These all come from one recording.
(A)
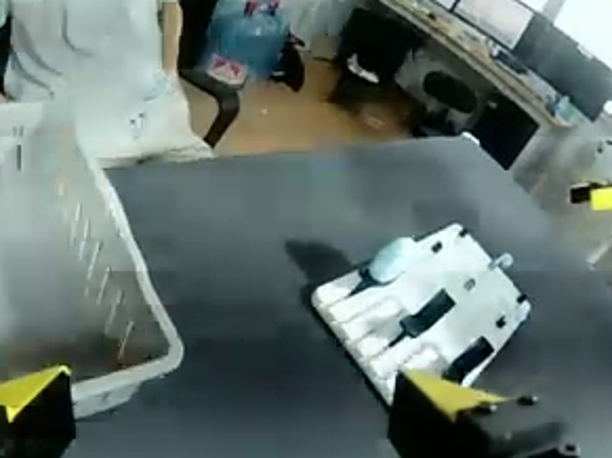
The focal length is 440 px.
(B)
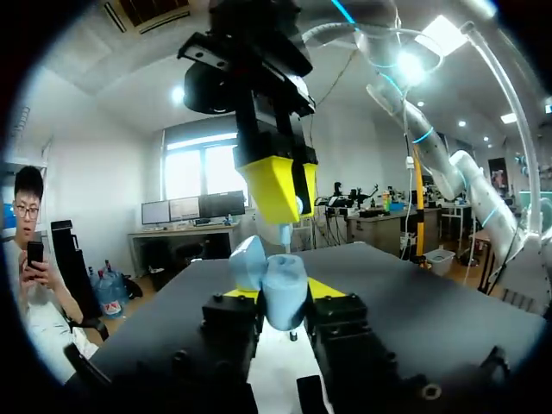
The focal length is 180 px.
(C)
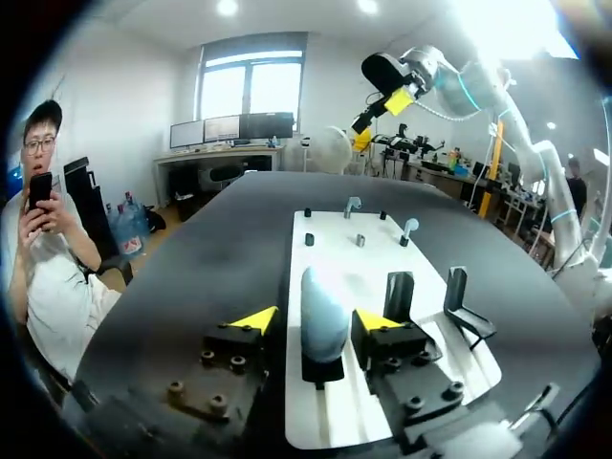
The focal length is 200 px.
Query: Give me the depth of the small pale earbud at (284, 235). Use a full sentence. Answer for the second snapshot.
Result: Measured from the camera, the small pale earbud at (284, 235) is 11.5 centimetres away.
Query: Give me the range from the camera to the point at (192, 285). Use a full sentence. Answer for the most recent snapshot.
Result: Along the camera's viewing axis, the point at (192, 285) is 16.4 centimetres out.
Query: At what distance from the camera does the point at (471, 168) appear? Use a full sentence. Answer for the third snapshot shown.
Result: Along the camera's viewing axis, the point at (471, 168) is 190.0 centimetres out.
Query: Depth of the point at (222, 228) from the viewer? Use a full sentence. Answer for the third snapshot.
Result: Looking through the camera, the point at (222, 228) is about 26.7 centimetres away.
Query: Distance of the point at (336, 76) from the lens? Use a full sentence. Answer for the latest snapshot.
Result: By my estimate, the point at (336, 76) is 208.1 centimetres from the camera.
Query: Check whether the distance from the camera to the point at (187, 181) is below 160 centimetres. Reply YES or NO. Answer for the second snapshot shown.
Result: NO
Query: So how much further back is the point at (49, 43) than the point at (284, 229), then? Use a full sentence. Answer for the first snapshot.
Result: The difference in camera distance, the point at (49, 43) minus the point at (284, 229), is 25.4 centimetres.
